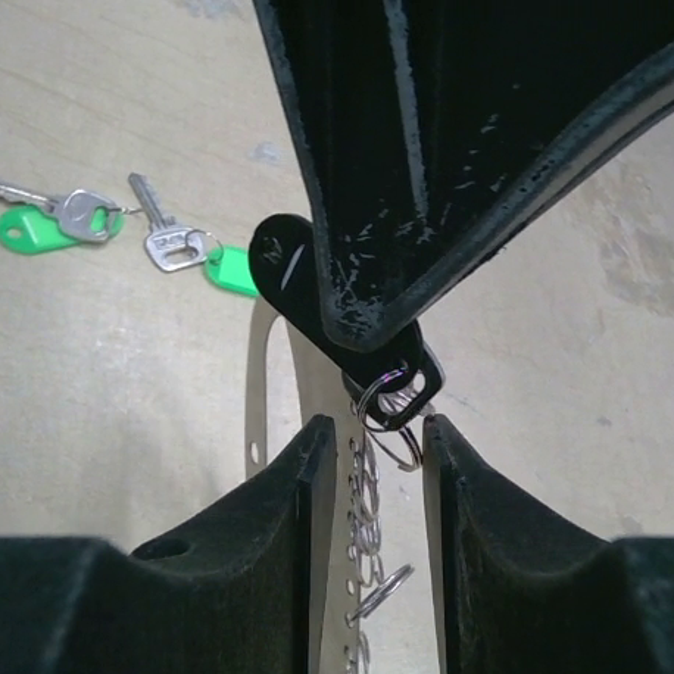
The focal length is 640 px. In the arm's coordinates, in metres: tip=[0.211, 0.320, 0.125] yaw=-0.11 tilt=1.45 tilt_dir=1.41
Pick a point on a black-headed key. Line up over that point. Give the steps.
Black-headed key: pixel (406, 389)
Going straight down, the gripper lands at: (378, 425)
Error right in the image ≈ -0.002 m
Error up in the image ≈ 0.001 m
Image right, in the arm's axes = (cos(yaw), sin(yaw)) = (cos(-0.11), sin(-0.11)) = (0.994, -0.110)
Image up, in the arm's axes = (-sin(yaw), cos(yaw)) = (0.110, 0.994)
Move = error right * image right + error up * image up = -0.002 * (0.994, -0.110) + 0.001 * (0.110, 0.994) = (-0.002, 0.001) m
Target = tip + move = (0.211, 0.320) + (-0.002, 0.001) = (0.209, 0.321) m
Length of the move = sqrt((-0.002)^2 + 0.001^2) = 0.002 m
Lined up already (within 0.02 m)? 0.002 < 0.02, so yes
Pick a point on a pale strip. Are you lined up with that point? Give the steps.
Pale strip: pixel (321, 383)
Going straight down, the gripper lands at: (378, 425)
Error right in the image ≈ -0.014 m
Error up in the image ≈ 0.010 m
Image right, in the arm's axes = (cos(yaw), sin(yaw)) = (cos(-0.11), sin(-0.11)) = (0.994, -0.110)
Image up, in the arm's axes = (-sin(yaw), cos(yaw)) = (0.110, 0.994)
Move = error right * image right + error up * image up = -0.014 * (0.994, -0.110) + 0.010 * (0.110, 0.994) = (-0.013, 0.011) m
Target = tip + move = (0.211, 0.320) + (-0.013, 0.011) = (0.198, 0.331) m
Length of the move = sqrt((-0.013)^2 + 0.011^2) = 0.017 m
Lined up (within 0.02 m)? 0.017 < 0.02, so yes
